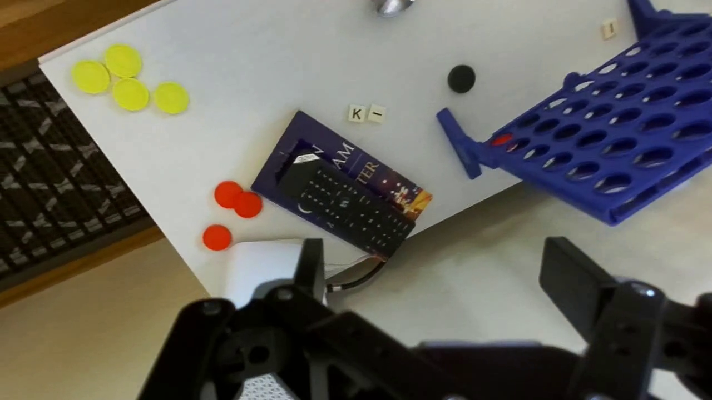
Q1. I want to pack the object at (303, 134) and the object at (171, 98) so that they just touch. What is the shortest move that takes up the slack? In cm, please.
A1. 9.7

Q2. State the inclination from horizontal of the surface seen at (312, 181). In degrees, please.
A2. 6

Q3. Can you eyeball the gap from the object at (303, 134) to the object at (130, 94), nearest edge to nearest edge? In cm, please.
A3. 13.1

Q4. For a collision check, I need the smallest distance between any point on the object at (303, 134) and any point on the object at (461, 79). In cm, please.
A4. 11.6

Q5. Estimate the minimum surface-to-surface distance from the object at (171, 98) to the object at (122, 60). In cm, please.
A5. 2.1

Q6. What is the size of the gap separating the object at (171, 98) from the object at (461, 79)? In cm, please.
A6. 28.8

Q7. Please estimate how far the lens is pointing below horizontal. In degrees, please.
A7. 67

